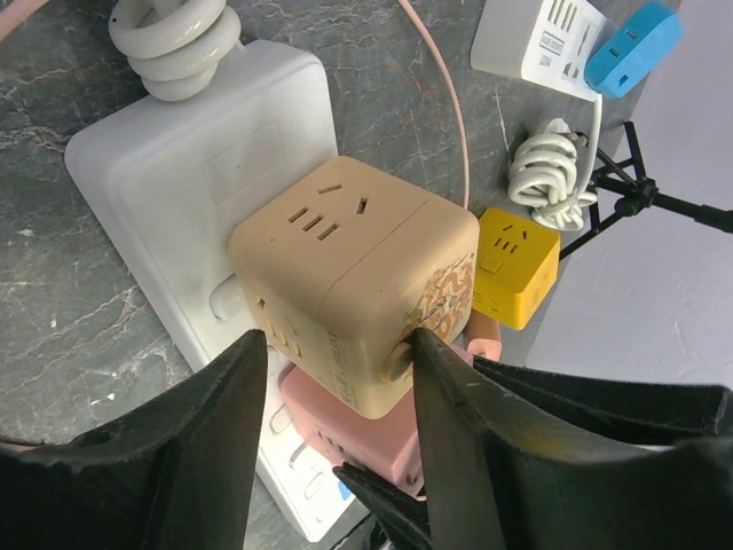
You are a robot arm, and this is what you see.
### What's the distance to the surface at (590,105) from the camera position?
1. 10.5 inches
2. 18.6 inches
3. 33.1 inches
2

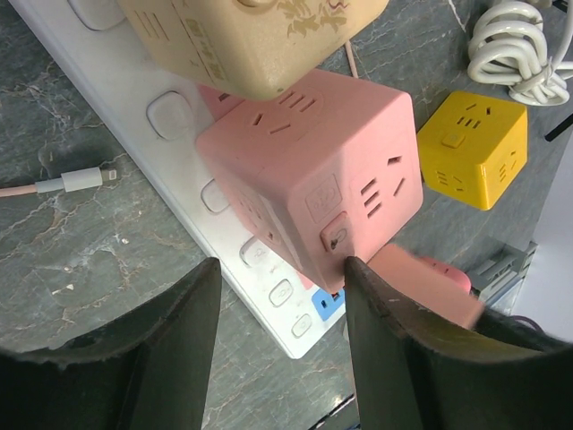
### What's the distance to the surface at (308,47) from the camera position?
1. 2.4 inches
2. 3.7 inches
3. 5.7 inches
2

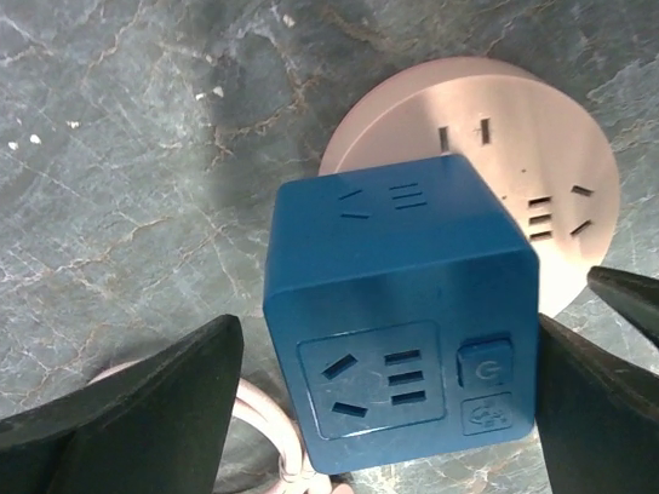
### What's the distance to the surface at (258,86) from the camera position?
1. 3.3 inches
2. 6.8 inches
2

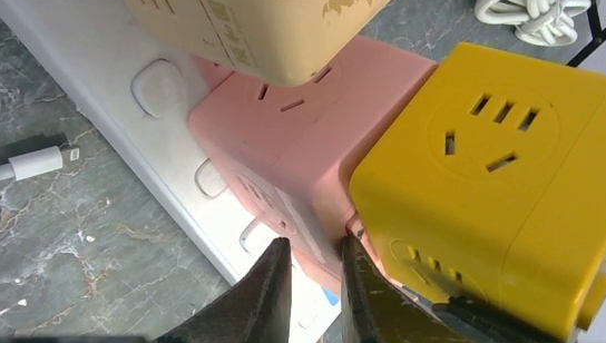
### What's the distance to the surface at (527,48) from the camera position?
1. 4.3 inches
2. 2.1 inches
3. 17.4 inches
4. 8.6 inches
3

